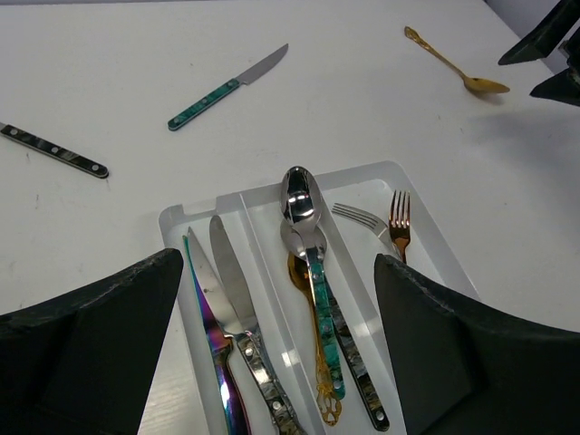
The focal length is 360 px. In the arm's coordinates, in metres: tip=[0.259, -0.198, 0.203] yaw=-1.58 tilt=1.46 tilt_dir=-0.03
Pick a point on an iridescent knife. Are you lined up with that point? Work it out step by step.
Iridescent knife: pixel (220, 344)
Spot straight below the gripper: (238, 355)
Gap right in the image ≈ -0.015 m
Gap up in the image ≈ 0.007 m
Image right, in the arm's axes = (cos(yaw), sin(yaw)) = (cos(-1.58), sin(-1.58)) = (-0.009, -1.000)
Image up, in the arm's axes = (-sin(yaw), cos(yaw)) = (1.000, -0.009)
Move = gap right × image right + gap up × image up = -0.015 × (-0.009, -1.000) + 0.007 × (1.000, -0.009) = (0.007, 0.015) m
Target = tip + move = (0.259, -0.198) + (0.007, 0.015) = (0.266, -0.183) m
Distance to move = √(0.007² + 0.015²) = 0.017 m
Lined up (within 0.02 m)? 0.017 < 0.02, so yes
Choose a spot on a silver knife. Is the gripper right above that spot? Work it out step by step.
Silver knife: pixel (11, 131)
Spot straight below the gripper: (238, 355)
Gap right in the image ≈ -0.251 m
Gap up in the image ≈ 0.202 m
Image right, in the arm's axes = (cos(yaw), sin(yaw)) = (cos(-1.58), sin(-1.58)) = (-0.009, -1.000)
Image up, in the arm's axes = (-sin(yaw), cos(yaw)) = (1.000, -0.009)
Move = gap right × image right + gap up × image up = -0.251 × (-0.009, -1.000) + 0.202 × (1.000, -0.009) = (0.204, 0.249) m
Target = tip + move = (0.259, -0.198) + (0.204, 0.249) = (0.463, 0.051) m
Distance to move = √(0.204² + 0.249²) = 0.322 m
Lined up (within 0.02 m)? 0.322 ≥ 0.02, so no
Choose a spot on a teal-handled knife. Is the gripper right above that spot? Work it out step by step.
Teal-handled knife: pixel (268, 62)
Spot straight below the gripper: (238, 355)
Gap right in the image ≈ 0.005 m
Gap up in the image ≈ 0.388 m
Image right, in the arm's axes = (cos(yaw), sin(yaw)) = (cos(-1.58), sin(-1.58)) = (-0.009, -1.000)
Image up, in the arm's axes = (-sin(yaw), cos(yaw)) = (1.000, -0.009)
Move = gap right × image right + gap up × image up = 0.005 × (-0.009, -1.000) + 0.388 × (1.000, -0.009) = (0.388, -0.008) m
Target = tip + move = (0.259, -0.198) + (0.388, -0.008) = (0.647, -0.206) m
Distance to move = √(0.388² + (-0.008)²) = 0.388 m
Lined up (within 0.02 m)? 0.388 ≥ 0.02, so no
